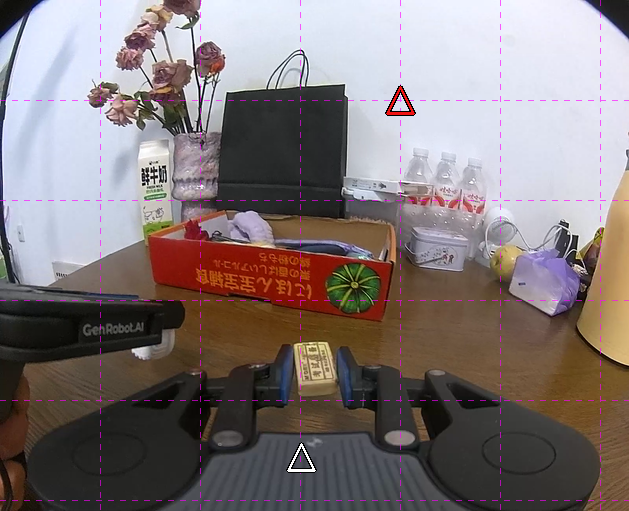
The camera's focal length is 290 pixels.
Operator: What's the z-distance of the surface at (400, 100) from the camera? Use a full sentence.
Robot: The depth at the surface at (400, 100) is 51.9 cm.
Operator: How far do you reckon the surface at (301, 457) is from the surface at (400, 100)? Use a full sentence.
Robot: The straight-line distance between the surface at (301, 457) and the surface at (400, 100) is 66.0 cm.
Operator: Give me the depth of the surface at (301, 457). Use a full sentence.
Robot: From the lens, the surface at (301, 457) is about 5.0 cm away.
